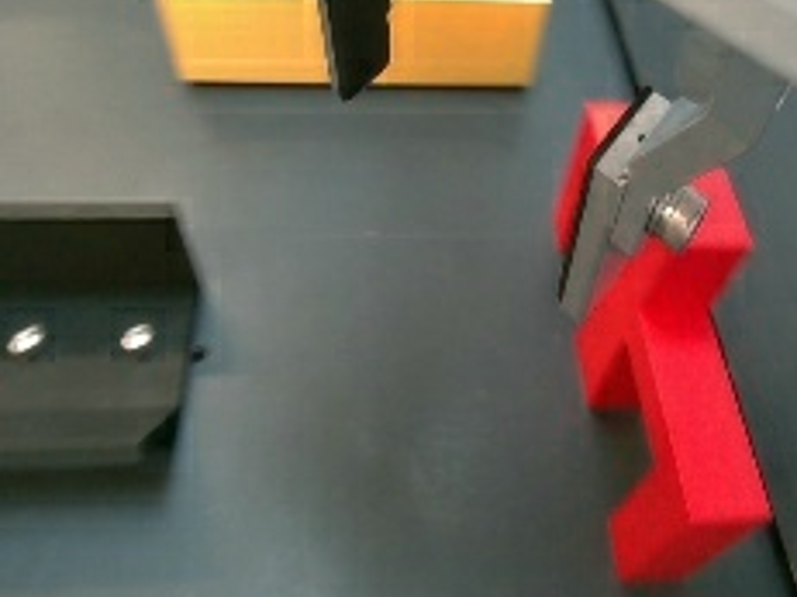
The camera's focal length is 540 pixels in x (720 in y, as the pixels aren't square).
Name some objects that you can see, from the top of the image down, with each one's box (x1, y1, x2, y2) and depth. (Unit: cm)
red plastic block: [555, 104, 628, 252], 26.6 cm
red plastic block: [576, 173, 773, 583], 21.1 cm

